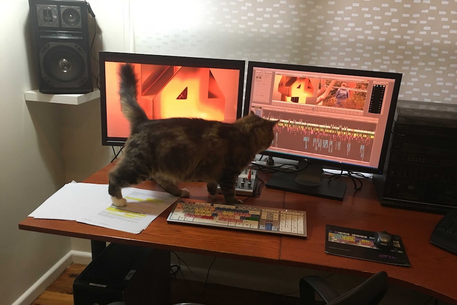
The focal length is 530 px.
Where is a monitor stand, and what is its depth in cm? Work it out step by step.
Pixel: (308, 182)
Endpoints: (269, 178), (344, 188)
Apparent span = sqrt((344 - 269)**2 + (188 - 178)**2) = 76 px
True span ~ 27.5 cm
Distance from the camera = focal length * true span / apparent span = 530 * 27.5 / 76 = 191.8 cm
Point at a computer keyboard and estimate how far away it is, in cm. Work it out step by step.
Pixel: (239, 217)
Endpoints: (172, 210), (305, 224)
Apparent span = sqrt((305 - 172)**2 + (224 - 210)**2) = 134 px
True span ~ 41.6 cm
Distance from the camera = focal length * true span / apparent span = 530 * 41.6 / 134 = 164.5 cm
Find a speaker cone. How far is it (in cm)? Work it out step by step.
Pixel: (63, 63)
Endpoints: (40, 53), (87, 75)
Apparent span = sqrt((87 - 40)**2 + (75 - 53)**2) = 52 px
True span ~ 19.4 cm
Distance from the camera = focal length * true span / apparent span = 530 * 19.4 / 52 = 197.7 cm
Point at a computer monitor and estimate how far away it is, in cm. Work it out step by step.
Pixel: (324, 121)
Endpoints: (245, 96), (387, 141)
Apparent span = sqrt((387 - 245)**2 + (141 - 96)**2) = 149 px
True span ~ 51.1 cm
Distance from the camera = focal length * true span / apparent span = 530 * 51.1 / 149 = 181.8 cm
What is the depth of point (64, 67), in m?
1.989
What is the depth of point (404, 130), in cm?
173.4
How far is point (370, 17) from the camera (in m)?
1.936
